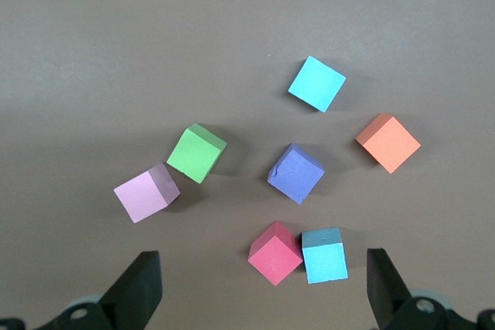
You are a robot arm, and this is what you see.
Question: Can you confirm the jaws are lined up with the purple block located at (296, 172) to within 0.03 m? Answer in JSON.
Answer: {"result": false}

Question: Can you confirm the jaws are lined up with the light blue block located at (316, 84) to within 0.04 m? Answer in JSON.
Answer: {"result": false}

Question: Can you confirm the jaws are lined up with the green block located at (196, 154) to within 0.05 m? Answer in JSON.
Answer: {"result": false}

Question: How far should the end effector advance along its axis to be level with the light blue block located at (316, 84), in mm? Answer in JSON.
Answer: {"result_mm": 337}

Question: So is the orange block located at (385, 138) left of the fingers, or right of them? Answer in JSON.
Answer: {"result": "right"}

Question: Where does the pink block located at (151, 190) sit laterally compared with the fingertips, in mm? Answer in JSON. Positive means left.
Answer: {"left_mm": 184}

